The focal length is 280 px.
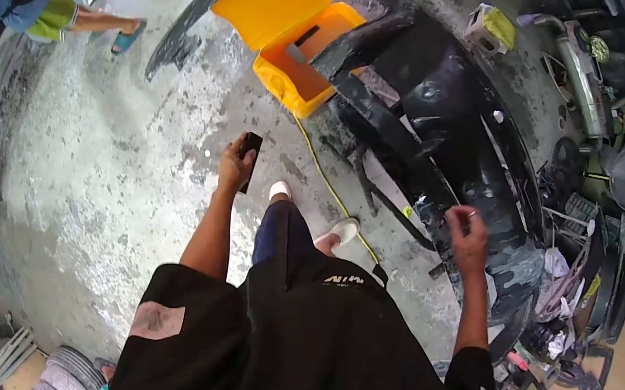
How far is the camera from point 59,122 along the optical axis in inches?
49.75

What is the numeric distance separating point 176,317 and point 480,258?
0.472 metres

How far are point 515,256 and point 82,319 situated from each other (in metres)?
2.789

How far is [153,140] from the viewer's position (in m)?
1.318

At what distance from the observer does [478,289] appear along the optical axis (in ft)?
1.286

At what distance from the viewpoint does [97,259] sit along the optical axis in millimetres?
1436

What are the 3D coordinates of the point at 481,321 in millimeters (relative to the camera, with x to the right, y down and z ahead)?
(292, 196, 368)

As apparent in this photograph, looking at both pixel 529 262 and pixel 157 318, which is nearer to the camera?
pixel 157 318

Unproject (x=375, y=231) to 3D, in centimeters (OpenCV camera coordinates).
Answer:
(33.1, 18.8, 142.8)

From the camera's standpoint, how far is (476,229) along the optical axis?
42.6 centimetres

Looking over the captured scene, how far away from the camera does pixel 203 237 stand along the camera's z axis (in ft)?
1.434

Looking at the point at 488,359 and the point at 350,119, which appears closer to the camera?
the point at 488,359

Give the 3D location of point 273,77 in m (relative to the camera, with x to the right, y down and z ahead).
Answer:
(-0.112, -0.368, 0.803)

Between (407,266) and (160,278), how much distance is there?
1.374 meters

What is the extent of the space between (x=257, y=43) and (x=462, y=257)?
2.663 ft

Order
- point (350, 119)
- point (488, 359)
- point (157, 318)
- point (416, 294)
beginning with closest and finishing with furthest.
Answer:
point (157, 318), point (488, 359), point (350, 119), point (416, 294)

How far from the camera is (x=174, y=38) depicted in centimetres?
62.6

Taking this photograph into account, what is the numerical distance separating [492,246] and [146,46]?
1.806 metres

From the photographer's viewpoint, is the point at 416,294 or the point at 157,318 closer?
the point at 157,318

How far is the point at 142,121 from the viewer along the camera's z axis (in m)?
1.298

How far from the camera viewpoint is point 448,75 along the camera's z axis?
50.7 centimetres

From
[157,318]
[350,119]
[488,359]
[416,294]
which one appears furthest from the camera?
[416,294]

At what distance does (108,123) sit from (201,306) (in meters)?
1.563
